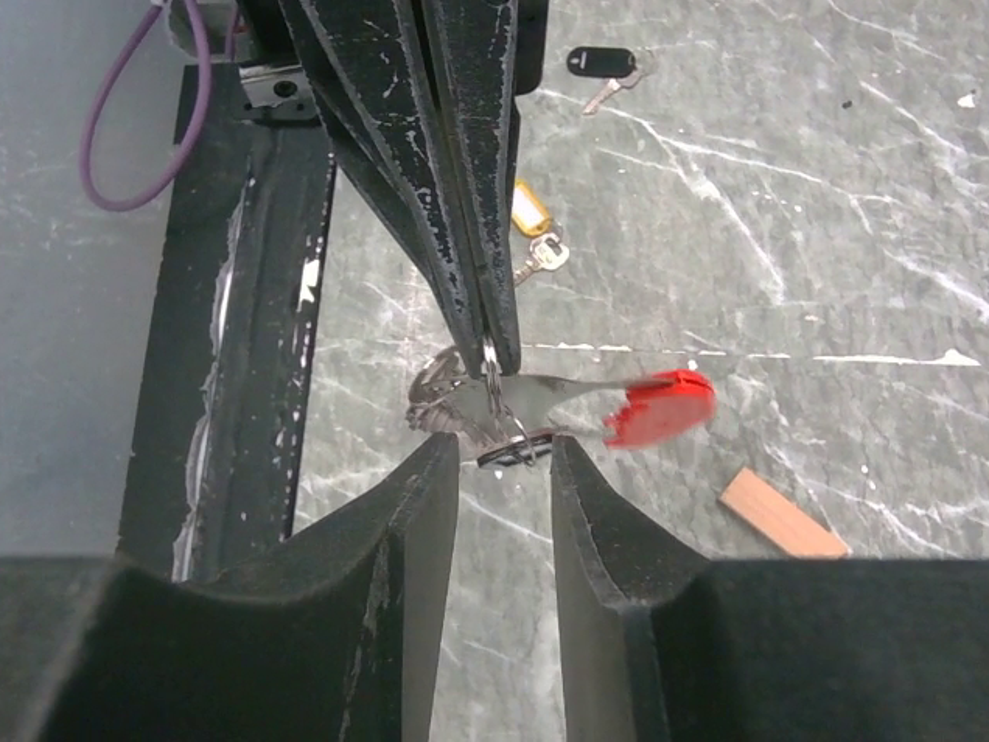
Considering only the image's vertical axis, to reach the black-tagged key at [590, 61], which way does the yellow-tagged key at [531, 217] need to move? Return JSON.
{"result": "up"}
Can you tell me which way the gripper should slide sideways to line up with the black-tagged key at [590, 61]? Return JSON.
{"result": "right"}
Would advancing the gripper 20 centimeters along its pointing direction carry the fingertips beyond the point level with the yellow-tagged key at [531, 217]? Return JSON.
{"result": false}
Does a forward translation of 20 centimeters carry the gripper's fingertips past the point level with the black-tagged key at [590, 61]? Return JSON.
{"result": false}
